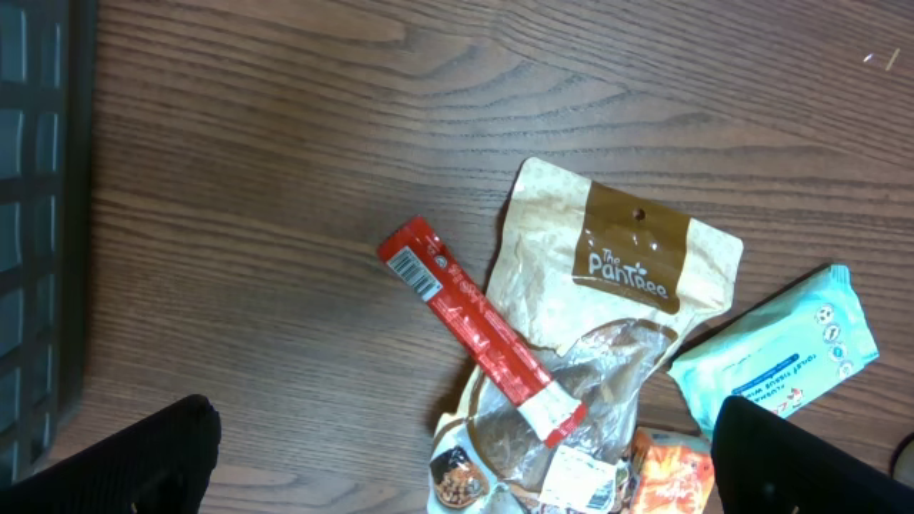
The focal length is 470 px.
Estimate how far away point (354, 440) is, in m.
0.298
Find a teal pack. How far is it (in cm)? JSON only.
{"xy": [797, 344], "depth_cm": 29.3}
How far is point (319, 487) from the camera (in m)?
0.303
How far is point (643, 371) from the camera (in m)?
0.287
